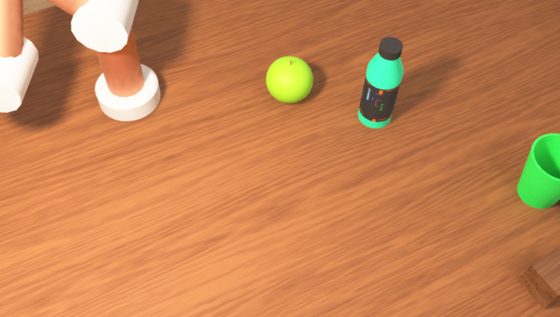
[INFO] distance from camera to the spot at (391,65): 80.3 cm
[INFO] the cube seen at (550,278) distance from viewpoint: 72.4 cm
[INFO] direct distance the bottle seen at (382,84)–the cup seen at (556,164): 25.8 cm
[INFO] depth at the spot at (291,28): 101.3 cm
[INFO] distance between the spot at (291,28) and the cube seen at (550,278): 54.9 cm
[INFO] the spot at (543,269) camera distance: 73.0 cm
